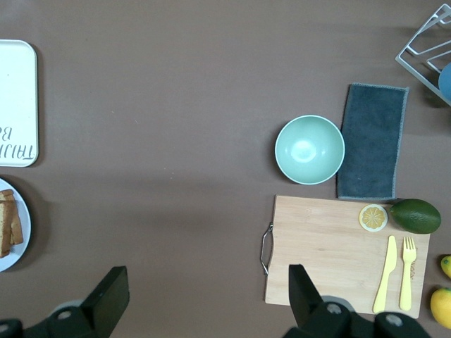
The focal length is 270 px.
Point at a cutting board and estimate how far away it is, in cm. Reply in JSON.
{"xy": [318, 234], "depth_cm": 57.5}
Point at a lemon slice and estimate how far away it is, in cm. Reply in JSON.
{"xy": [373, 217], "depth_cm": 56.6}
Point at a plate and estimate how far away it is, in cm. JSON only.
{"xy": [17, 55], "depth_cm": 57.5}
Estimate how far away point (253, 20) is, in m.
0.561
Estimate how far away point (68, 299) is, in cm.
61.0
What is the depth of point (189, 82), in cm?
57.2
